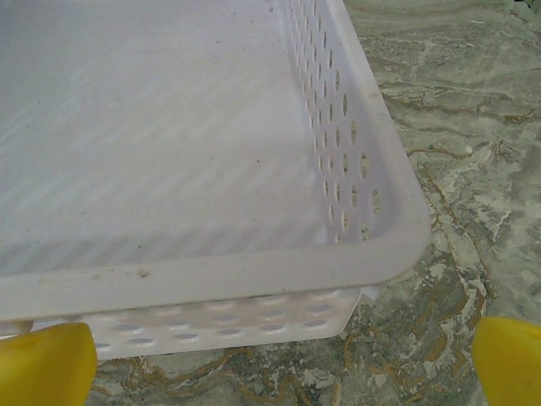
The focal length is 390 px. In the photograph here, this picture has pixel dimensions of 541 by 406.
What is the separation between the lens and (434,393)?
140 millimetres

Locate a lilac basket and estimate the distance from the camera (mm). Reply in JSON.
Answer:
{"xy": [210, 277], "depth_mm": 89}

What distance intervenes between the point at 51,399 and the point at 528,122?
267 mm

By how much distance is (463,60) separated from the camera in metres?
0.271

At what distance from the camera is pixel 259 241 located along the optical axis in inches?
6.98

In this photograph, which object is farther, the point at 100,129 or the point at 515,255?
the point at 100,129

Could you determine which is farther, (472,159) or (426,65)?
(426,65)

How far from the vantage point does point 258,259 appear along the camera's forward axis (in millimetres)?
89

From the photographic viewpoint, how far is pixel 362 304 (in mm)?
161

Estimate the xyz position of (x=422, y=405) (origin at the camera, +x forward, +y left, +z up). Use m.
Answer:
(0.138, -0.055, -0.073)

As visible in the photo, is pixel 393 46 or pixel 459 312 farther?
pixel 393 46

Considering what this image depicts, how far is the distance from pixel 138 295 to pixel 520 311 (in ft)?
0.502

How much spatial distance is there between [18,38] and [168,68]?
0.126 meters

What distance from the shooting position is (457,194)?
0.643 ft

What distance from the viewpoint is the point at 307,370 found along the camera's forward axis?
0.479 feet

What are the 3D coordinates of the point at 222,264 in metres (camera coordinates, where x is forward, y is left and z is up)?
(0.088, 0.011, -0.014)

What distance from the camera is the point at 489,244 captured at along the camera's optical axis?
0.177 meters

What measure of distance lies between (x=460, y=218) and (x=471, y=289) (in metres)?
0.038
